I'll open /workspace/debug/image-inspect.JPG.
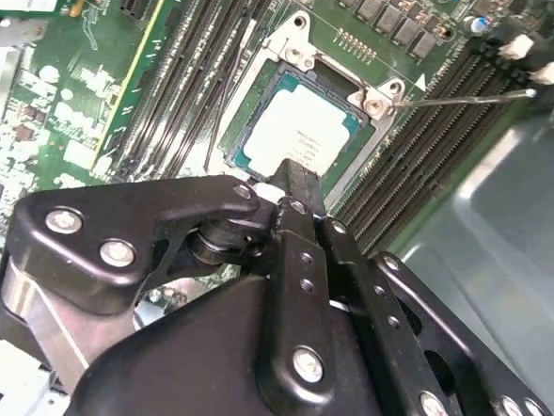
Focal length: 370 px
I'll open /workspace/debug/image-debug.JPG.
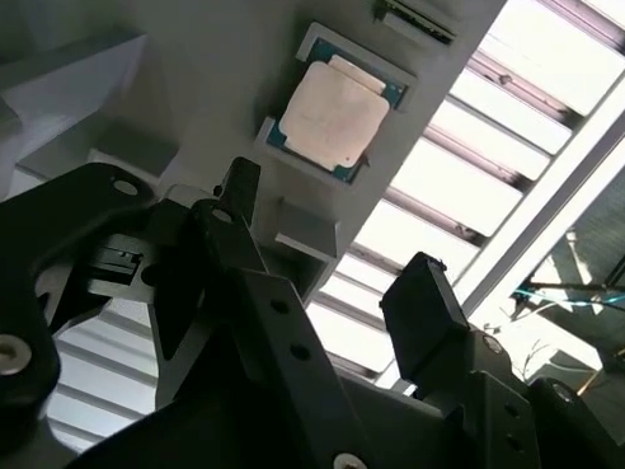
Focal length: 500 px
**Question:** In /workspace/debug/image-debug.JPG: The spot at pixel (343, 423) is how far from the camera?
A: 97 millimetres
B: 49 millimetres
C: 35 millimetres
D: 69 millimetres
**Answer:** D

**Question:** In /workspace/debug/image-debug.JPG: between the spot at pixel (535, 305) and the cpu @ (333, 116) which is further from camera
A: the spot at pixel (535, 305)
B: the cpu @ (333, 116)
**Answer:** A

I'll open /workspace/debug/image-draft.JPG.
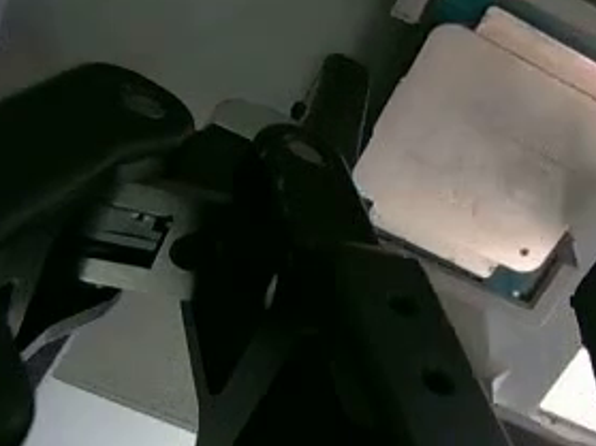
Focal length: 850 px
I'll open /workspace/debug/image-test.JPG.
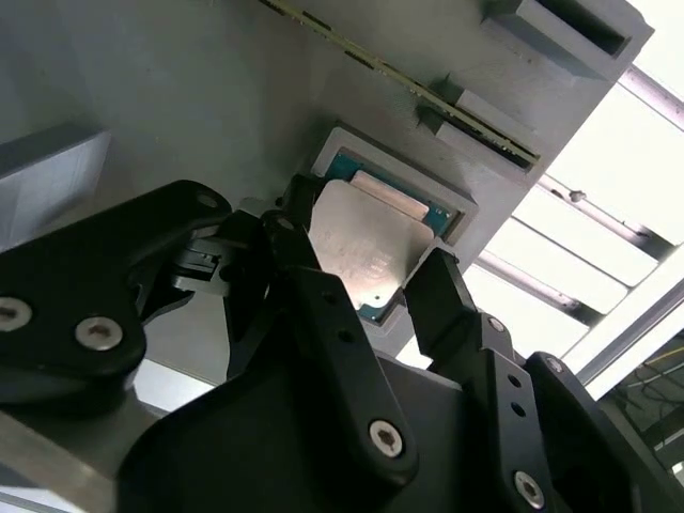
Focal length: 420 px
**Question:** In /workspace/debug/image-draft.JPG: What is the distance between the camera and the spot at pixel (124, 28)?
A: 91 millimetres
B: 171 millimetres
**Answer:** B

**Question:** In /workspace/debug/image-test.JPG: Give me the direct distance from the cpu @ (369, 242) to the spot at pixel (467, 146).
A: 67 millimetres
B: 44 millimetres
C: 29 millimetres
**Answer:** B

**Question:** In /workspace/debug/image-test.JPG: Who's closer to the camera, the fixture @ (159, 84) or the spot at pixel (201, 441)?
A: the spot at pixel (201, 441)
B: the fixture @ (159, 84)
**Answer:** A

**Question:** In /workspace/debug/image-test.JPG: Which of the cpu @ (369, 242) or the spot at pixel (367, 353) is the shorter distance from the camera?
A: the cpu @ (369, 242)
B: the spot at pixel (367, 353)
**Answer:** B

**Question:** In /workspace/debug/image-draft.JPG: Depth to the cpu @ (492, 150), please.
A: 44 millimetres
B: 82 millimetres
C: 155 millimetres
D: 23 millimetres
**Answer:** C

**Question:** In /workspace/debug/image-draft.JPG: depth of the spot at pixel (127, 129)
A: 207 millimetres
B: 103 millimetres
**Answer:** B

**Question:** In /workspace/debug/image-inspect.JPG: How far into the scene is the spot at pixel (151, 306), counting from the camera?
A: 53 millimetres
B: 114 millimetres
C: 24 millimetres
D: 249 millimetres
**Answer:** D

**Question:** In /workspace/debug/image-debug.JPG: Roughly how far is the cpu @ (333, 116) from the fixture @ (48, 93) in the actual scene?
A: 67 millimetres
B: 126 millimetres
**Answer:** B

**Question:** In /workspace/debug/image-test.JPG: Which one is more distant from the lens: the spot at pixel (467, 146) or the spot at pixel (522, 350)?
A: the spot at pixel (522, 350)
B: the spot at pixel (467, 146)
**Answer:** A

